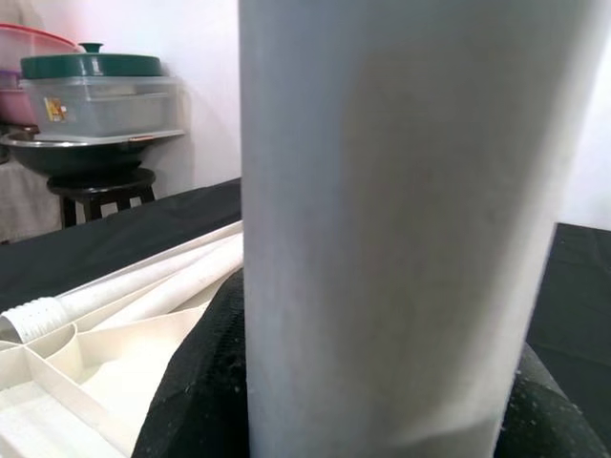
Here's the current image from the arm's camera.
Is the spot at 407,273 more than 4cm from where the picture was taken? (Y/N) Y
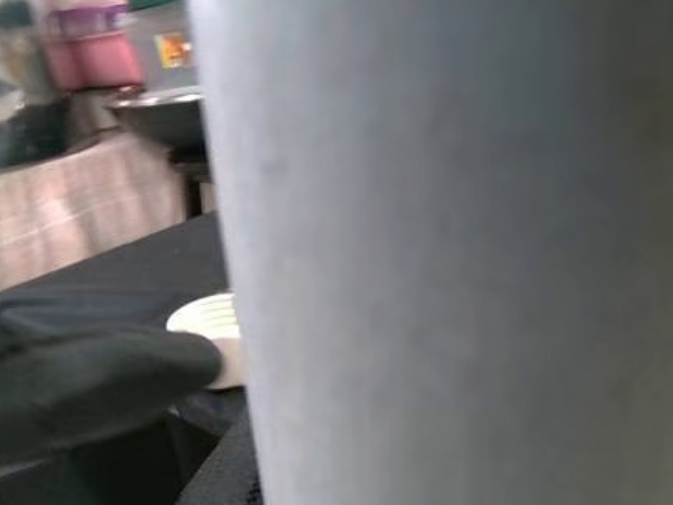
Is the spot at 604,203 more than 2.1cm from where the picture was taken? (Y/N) Y
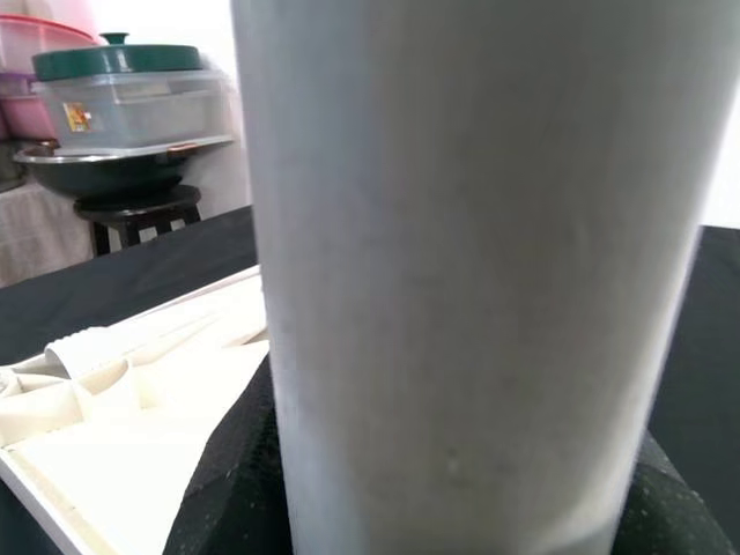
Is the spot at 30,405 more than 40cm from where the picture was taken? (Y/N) N
